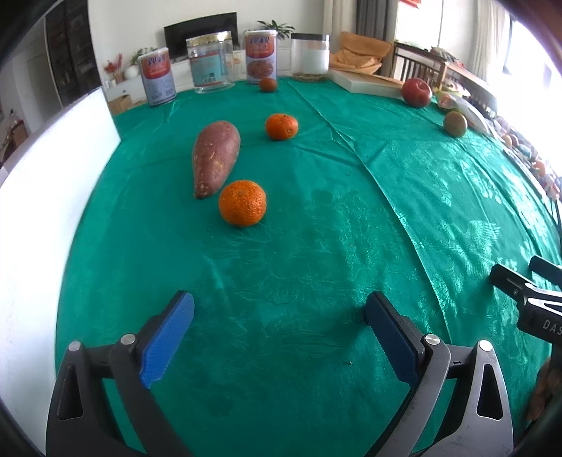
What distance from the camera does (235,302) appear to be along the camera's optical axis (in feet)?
0.374

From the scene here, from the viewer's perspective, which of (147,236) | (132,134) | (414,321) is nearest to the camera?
(414,321)

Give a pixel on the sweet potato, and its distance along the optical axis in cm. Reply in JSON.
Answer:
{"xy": [215, 157], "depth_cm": 15.1}

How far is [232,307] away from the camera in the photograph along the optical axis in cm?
11.2

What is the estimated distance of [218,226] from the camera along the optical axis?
14.6 cm

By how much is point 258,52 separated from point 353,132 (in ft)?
0.850

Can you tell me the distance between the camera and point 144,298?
112mm

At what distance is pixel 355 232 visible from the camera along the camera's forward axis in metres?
0.142

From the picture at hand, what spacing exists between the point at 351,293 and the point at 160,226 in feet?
0.460

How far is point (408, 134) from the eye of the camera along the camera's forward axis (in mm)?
242

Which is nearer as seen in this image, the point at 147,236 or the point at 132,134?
the point at 147,236

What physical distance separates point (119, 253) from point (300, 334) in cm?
13.9

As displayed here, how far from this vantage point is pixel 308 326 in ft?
0.346

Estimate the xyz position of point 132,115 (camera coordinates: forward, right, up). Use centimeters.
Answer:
(31.7, -29.5, 23.5)

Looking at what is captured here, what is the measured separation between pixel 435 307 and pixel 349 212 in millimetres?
92

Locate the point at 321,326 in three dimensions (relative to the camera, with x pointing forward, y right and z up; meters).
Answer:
(0.105, 0.023, -0.050)

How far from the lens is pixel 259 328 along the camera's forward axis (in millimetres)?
105

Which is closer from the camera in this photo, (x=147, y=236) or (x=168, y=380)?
(x=168, y=380)
